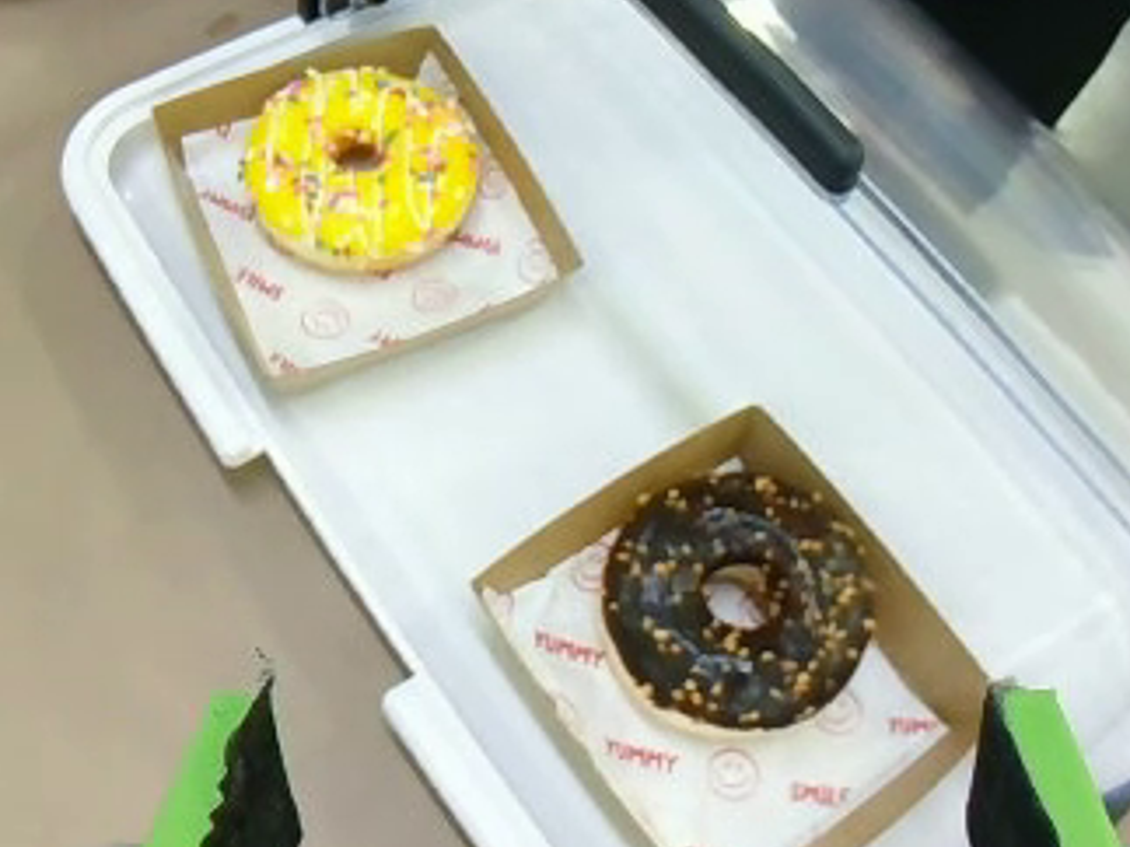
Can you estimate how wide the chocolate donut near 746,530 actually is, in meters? It measures about 0.091 meters.
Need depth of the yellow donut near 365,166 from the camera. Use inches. Around 19.6 inches.
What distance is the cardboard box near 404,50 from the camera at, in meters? It's about 0.533 meters away.
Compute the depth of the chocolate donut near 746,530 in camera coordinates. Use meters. Around 0.426 meters.
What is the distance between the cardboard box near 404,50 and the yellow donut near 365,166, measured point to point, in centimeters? They're about 6.7 centimeters apart.
